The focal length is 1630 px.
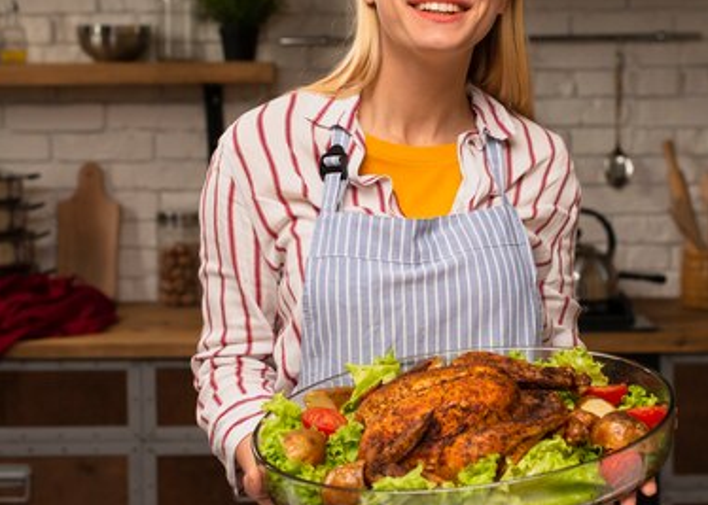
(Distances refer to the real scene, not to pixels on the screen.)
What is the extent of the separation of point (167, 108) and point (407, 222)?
7.97 feet

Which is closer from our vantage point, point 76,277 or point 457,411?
point 457,411

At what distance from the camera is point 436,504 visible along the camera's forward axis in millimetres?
1616

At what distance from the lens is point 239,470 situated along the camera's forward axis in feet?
7.05

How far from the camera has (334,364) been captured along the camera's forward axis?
2248 mm

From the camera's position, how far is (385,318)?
224cm

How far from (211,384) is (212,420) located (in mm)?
70

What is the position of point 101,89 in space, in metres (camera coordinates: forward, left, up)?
(4.58, 0.70, 0.45)

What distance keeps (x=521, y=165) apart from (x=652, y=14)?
2.32m

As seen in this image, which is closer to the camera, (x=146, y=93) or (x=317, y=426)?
(x=317, y=426)

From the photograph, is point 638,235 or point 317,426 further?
point 638,235

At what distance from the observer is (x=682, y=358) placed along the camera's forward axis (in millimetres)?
3934

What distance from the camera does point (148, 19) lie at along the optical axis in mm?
4538

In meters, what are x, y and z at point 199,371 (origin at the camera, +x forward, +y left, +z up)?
(2.29, 0.22, -0.17)

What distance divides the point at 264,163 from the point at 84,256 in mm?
2408

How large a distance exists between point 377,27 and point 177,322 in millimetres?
2019

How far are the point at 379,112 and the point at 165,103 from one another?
2.34m

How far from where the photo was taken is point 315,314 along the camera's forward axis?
2.24 metres

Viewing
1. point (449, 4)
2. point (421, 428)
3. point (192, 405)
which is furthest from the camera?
point (192, 405)

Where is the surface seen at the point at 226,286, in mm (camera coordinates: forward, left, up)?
(2264, 176, -47)

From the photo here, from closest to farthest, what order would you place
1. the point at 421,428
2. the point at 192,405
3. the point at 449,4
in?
the point at 421,428 < the point at 449,4 < the point at 192,405

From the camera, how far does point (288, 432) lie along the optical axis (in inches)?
72.6

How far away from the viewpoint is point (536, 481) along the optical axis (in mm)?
1620
